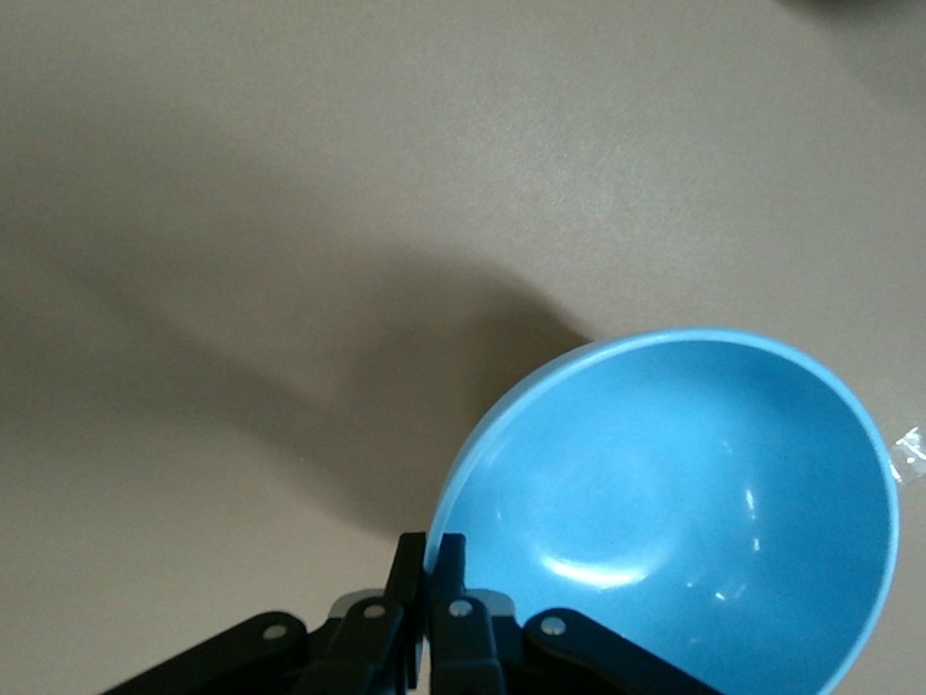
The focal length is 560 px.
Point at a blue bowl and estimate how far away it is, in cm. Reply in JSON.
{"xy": [686, 488], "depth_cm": 18.9}
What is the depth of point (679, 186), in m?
0.242
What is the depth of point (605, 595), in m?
0.192
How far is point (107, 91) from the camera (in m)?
0.204
